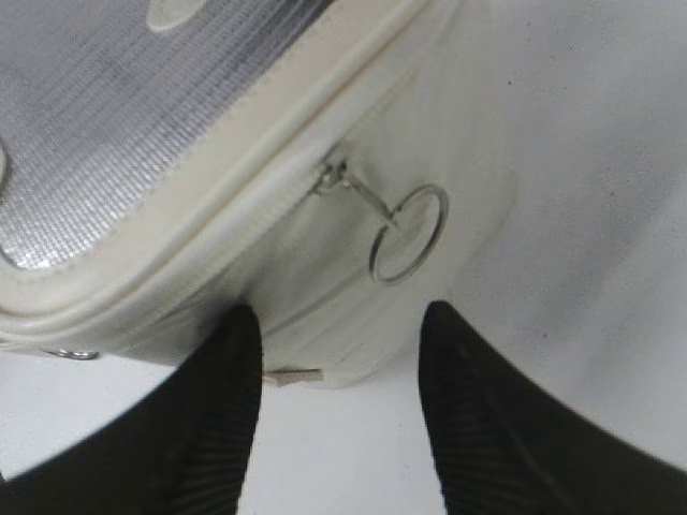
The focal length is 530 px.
1. Q: how far are the fingertips from the bag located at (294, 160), in m?
0.050 metres
